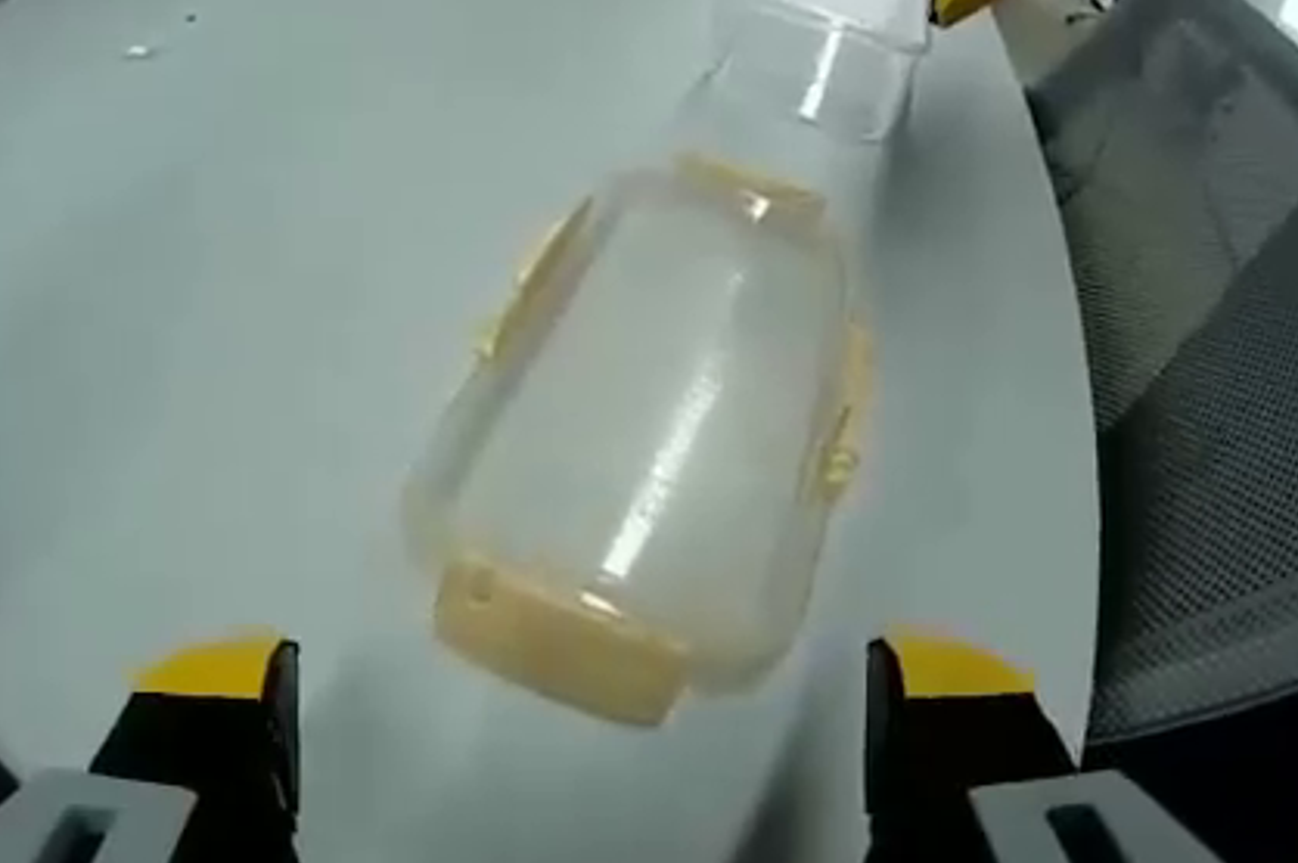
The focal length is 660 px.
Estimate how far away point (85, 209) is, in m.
0.25
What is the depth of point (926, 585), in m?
0.17
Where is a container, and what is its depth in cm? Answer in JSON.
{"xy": [635, 473], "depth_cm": 18.5}
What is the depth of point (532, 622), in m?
0.15
